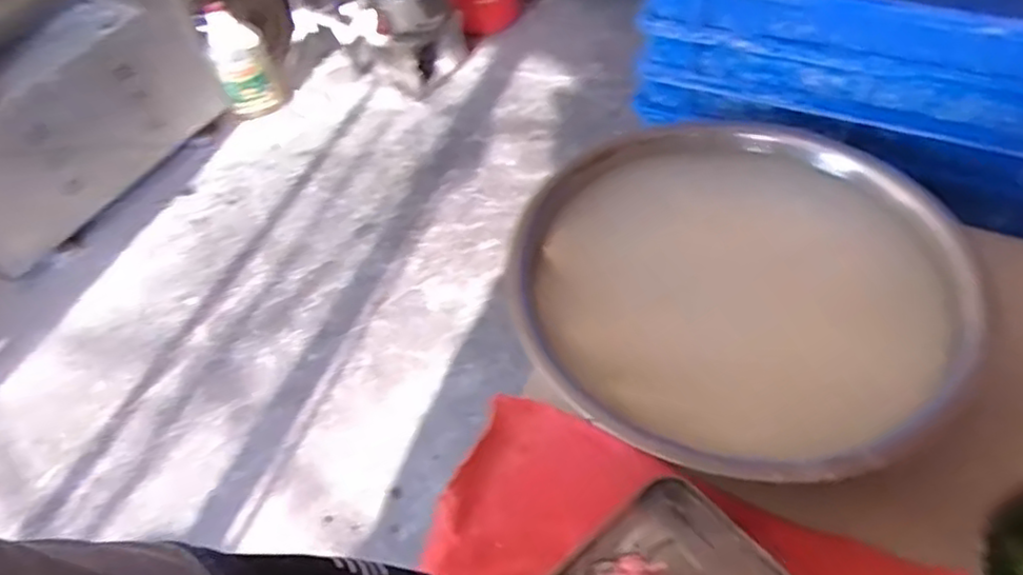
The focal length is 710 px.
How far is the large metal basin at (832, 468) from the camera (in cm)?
61.6
